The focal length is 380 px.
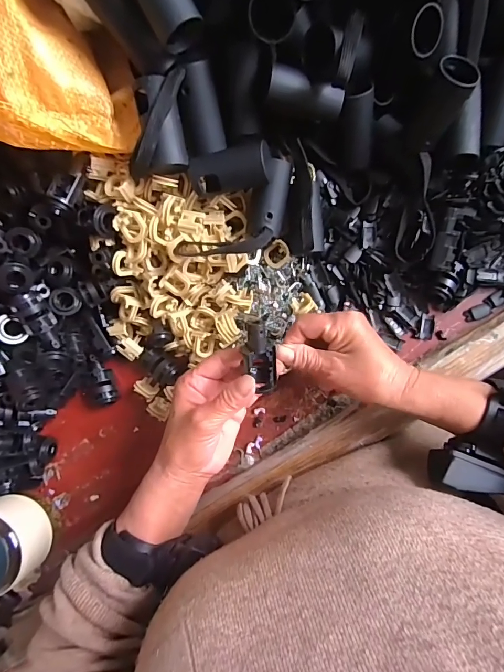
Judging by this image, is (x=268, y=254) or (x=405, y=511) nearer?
(x=405, y=511)

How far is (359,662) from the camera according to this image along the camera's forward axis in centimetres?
16.9

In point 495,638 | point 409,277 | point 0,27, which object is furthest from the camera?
point 409,277

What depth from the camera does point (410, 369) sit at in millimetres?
291

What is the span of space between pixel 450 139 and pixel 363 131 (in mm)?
69

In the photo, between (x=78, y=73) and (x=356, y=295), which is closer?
(x=78, y=73)

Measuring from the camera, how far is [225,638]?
0.198 metres

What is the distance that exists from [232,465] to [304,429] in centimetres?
8.3

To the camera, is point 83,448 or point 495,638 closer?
point 495,638

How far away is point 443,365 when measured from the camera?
35.6 cm

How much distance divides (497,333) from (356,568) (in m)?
0.266

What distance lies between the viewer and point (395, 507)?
225mm

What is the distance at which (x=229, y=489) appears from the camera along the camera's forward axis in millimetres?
371

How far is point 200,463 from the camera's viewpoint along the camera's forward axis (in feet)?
0.950

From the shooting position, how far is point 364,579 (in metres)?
0.194

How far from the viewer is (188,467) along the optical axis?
0.291m

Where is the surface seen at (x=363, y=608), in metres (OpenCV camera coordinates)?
(0.056, 0.136, 0.185)

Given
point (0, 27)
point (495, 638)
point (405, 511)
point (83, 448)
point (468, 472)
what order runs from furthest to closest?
point (83, 448), point (468, 472), point (0, 27), point (405, 511), point (495, 638)

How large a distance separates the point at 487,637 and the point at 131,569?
0.234 metres

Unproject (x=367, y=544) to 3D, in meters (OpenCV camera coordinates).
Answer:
(0.065, 0.116, 0.207)

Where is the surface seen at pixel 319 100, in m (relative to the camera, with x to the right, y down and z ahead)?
(0.053, -0.181, 0.304)

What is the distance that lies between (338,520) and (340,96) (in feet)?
1.006

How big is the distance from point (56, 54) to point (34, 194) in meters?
0.113
